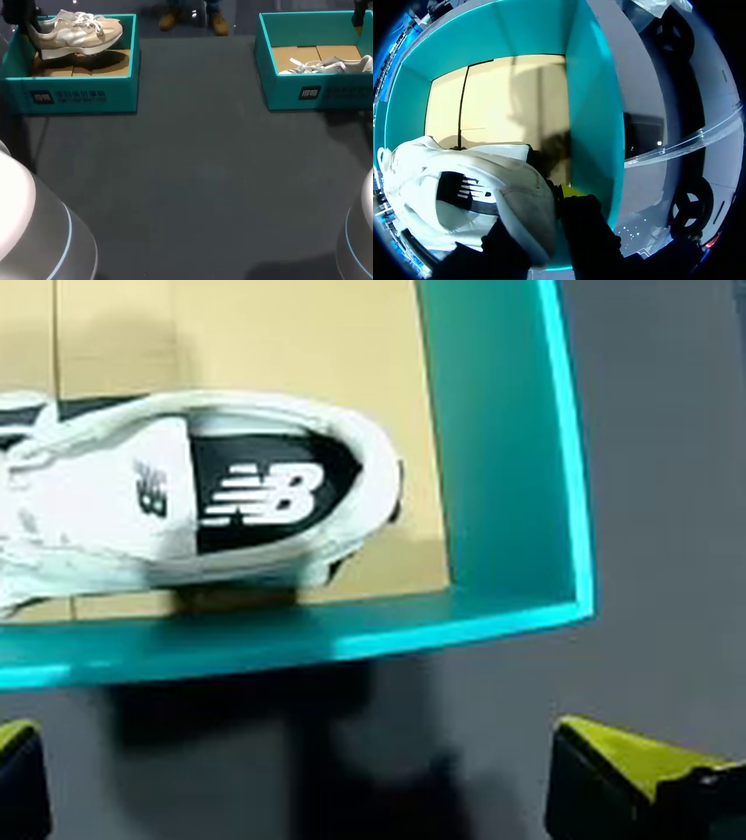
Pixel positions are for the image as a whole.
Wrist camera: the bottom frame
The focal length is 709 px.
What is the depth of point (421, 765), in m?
0.391
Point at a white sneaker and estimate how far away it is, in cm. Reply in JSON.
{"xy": [101, 498], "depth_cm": 27.1}
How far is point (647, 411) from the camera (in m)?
0.444
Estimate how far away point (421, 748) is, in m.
0.392
